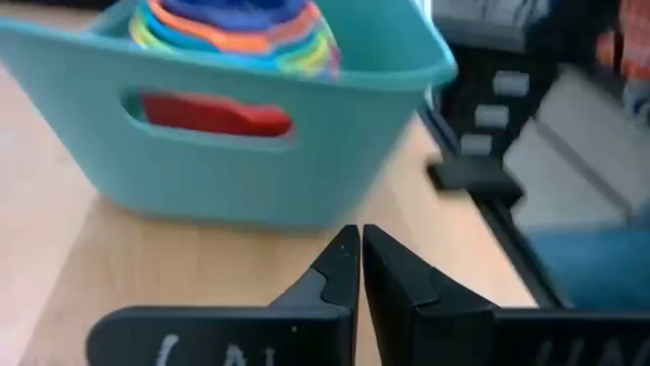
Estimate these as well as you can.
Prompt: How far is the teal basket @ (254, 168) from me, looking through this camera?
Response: Its depth is about 111 millimeters.

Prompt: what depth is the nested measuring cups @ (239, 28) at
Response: About 116 millimeters from the camera.

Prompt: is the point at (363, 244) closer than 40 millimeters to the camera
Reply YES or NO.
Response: NO.

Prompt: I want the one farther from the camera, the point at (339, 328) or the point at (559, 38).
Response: I'd go with the point at (559, 38).

